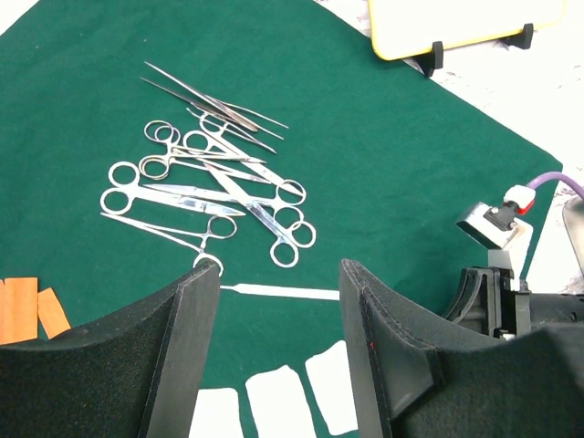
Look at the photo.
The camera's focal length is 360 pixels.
Which is nearer to the camera, would you say: the point at (268, 89) or the point at (184, 280)? Answer in JSON.
=> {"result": "point at (184, 280)"}
From this vantage point, how far off is the point at (431, 79) in mm? Answer in JSON.
=> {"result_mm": 446}
What distance separates the point at (301, 110) from the point at (307, 281) in mm? Answer in JSON.
=> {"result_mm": 188}
Give the depth of the point at (307, 281) relative to the camera. Measure in mm. Answer in JSON.
=> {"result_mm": 356}
Where along the depth axis is the point at (301, 110), counting from the camera in mm? Answer in JSON.
=> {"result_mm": 399}
How far is the point at (268, 89) located from the point at (4, 339) in mm? Answer in JSON.
=> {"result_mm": 340}
